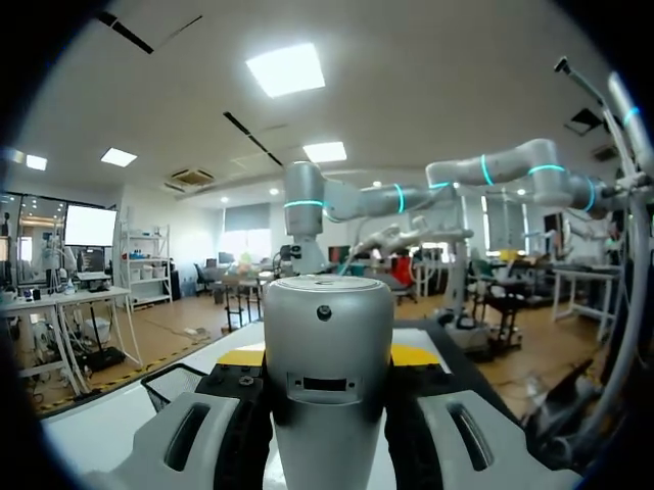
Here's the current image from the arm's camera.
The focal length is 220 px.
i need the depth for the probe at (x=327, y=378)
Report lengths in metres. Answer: 0.067
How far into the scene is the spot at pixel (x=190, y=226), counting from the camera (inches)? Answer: 185.4
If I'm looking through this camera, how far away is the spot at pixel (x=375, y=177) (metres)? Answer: 4.092
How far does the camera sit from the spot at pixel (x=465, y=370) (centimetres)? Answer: 34.0
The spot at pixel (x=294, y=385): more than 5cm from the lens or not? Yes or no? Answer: yes
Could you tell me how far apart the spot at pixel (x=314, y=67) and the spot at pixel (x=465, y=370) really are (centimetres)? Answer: 214.4
